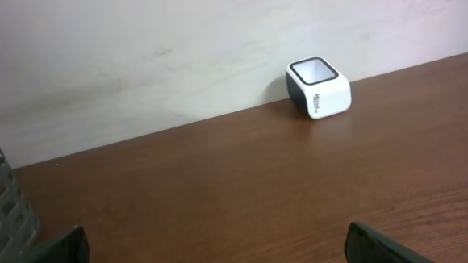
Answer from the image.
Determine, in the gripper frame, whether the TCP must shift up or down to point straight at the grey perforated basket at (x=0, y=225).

Down.

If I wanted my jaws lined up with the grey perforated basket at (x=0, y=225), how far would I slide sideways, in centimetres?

Left 23.8 cm.

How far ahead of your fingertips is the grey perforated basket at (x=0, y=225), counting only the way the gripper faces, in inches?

5.7 in.

